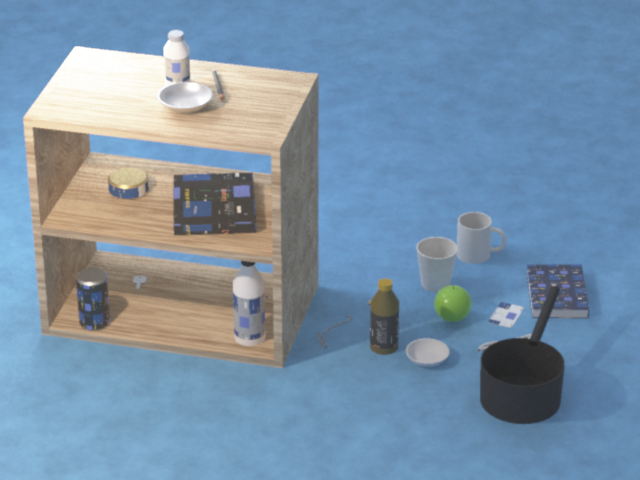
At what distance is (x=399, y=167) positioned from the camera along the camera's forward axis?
514.9cm

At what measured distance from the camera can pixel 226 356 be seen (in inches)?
175.86

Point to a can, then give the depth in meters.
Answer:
(128, 183), 4.484 meters

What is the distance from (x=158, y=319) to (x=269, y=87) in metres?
0.57

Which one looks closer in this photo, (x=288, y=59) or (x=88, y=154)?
(x=88, y=154)

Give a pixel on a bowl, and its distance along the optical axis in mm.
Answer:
(185, 97), 4334 mm

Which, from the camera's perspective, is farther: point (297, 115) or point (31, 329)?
point (31, 329)

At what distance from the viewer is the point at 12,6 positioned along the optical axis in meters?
5.89

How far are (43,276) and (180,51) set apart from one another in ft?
1.85

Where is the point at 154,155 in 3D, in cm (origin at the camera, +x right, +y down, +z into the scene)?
(-40.3, -20.6, 519.8)

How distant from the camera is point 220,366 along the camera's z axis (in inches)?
175.36

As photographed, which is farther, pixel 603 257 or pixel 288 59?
pixel 288 59

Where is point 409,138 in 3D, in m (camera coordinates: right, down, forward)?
(0.221, -0.251, 5.269)

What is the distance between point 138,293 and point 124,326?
0.13 metres

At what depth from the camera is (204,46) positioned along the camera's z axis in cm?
568.9

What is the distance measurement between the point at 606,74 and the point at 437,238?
3.511ft

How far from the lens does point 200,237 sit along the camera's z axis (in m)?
4.37

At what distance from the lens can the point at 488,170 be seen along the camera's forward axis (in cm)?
513.7

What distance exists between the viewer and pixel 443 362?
4.47 m
